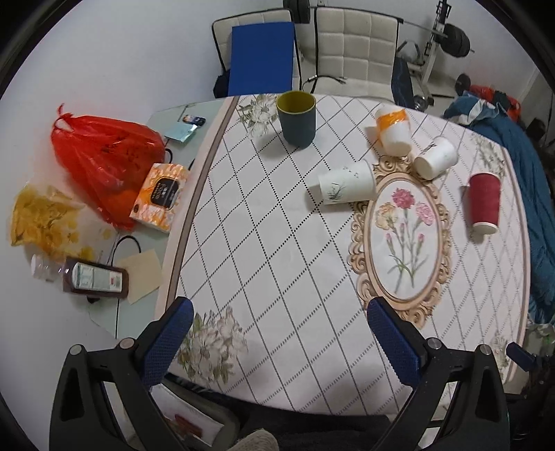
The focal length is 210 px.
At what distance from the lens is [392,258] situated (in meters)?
0.324

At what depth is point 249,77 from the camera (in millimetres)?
755

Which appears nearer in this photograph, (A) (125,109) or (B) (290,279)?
(B) (290,279)

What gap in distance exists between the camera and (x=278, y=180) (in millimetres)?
393

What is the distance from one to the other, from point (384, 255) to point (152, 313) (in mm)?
459

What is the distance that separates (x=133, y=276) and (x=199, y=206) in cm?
22.5

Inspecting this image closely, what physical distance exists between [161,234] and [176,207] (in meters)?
0.069

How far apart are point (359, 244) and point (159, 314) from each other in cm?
40.0

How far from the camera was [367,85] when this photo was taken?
0.816 meters

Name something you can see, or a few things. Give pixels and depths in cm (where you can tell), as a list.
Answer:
- red ribbed paper cup [484,202]
- orange band [392,118]
- orange box [161,196]: 36.5 cm
- bottle [90,278]
- diamond-patterned cloth [264,243]: 36.5 cm
- snack bag [42,215]

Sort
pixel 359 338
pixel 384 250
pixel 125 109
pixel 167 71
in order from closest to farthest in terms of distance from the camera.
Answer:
pixel 359 338 → pixel 384 250 → pixel 125 109 → pixel 167 71

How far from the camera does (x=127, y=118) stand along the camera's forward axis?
45.5 cm

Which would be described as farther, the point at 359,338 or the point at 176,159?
the point at 176,159

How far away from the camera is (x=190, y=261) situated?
377mm

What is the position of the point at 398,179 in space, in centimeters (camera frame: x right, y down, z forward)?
(23.3, -10.9, 35.8)

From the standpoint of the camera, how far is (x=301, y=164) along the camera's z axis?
39.6 centimetres

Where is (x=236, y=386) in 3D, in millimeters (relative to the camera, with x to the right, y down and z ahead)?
(-73, 266, 301)

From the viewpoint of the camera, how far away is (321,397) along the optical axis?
277 millimetres
